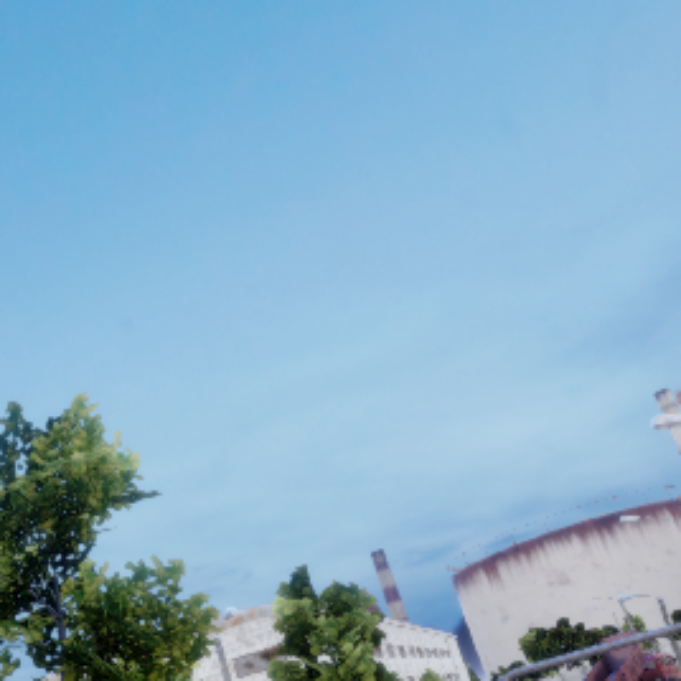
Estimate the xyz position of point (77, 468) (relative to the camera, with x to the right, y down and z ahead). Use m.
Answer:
(-3.26, 1.62, 9.53)

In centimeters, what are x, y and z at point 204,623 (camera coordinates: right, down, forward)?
(-158, 331, 883)

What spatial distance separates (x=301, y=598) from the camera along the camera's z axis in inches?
892

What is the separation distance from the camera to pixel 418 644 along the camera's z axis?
70.0m

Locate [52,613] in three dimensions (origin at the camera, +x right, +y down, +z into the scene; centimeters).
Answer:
(-362, 345, 935)

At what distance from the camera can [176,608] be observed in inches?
372

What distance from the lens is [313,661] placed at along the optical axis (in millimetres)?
21524

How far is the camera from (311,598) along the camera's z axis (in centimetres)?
2345

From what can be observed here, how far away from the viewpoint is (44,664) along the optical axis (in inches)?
342

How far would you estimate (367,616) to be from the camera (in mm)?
21827

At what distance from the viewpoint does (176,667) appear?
27.1ft

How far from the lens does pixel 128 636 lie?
9205 mm
